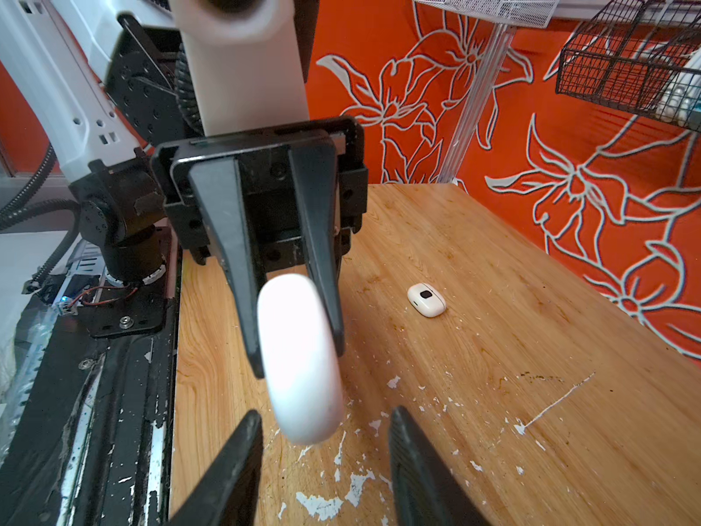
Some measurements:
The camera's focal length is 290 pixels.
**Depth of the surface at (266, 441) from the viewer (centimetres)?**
It's roughly 26.9 cm from the lens.

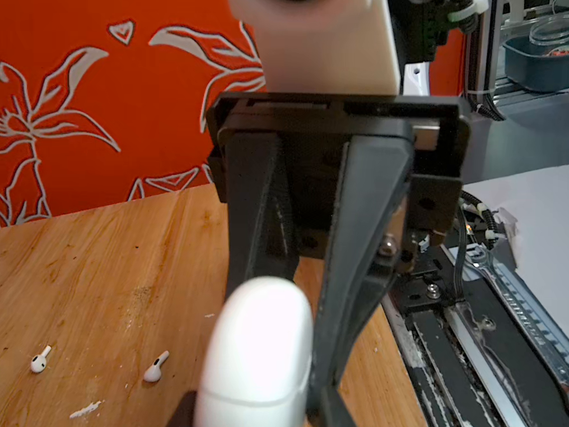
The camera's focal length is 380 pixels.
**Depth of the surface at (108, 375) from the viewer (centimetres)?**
It's roughly 37.4 cm from the lens.

